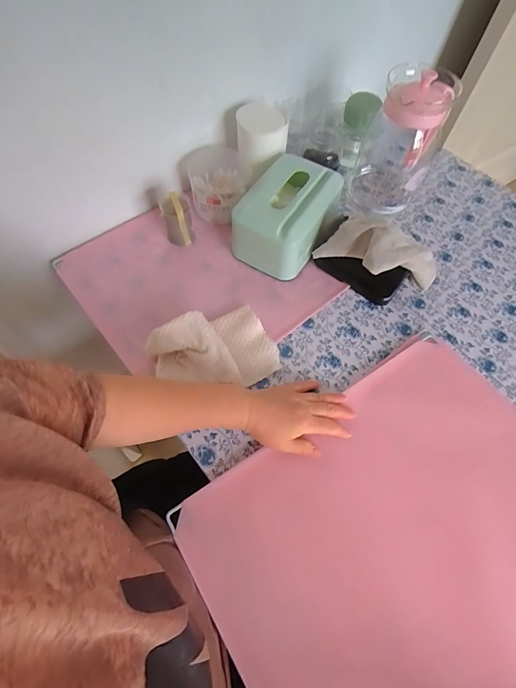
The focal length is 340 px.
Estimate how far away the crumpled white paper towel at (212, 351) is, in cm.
46.8
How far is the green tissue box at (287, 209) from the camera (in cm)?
54.9
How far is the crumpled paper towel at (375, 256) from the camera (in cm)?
49.8
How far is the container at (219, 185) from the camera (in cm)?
59.7
